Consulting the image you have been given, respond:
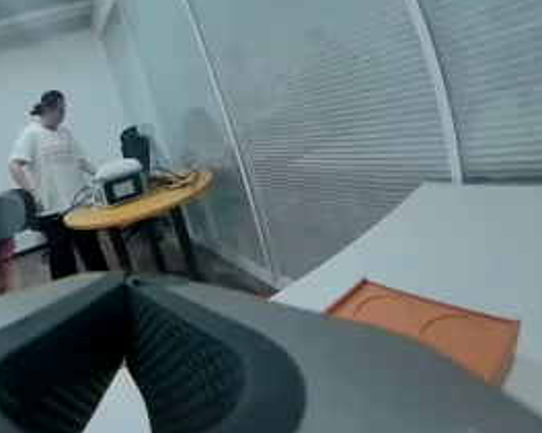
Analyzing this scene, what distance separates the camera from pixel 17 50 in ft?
7.921

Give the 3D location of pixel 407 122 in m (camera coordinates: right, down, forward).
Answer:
(0.429, -0.259, 0.985)

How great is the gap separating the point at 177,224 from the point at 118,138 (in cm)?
209.6

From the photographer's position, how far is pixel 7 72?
2407 millimetres

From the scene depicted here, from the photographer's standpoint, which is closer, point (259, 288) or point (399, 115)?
point (399, 115)

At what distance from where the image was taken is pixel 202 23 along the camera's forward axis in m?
1.443

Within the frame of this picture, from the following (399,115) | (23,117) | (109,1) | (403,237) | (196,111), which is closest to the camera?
(403,237)

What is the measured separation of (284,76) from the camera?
1252 mm

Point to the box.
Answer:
[430, 331]

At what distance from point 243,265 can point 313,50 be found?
161.4 centimetres

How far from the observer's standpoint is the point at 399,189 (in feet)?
3.702

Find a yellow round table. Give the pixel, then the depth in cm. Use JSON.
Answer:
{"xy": [165, 200], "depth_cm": 160.9}

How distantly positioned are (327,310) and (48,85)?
12.453 feet

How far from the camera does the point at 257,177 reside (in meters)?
1.743

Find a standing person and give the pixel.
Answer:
(50, 175)

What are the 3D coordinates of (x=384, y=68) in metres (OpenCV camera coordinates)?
(0.375, -0.417, 0.945)

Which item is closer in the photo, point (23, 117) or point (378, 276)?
point (378, 276)

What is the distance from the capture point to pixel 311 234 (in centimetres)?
161.3

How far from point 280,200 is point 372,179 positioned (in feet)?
1.884

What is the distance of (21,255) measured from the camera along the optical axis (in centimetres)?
306.9
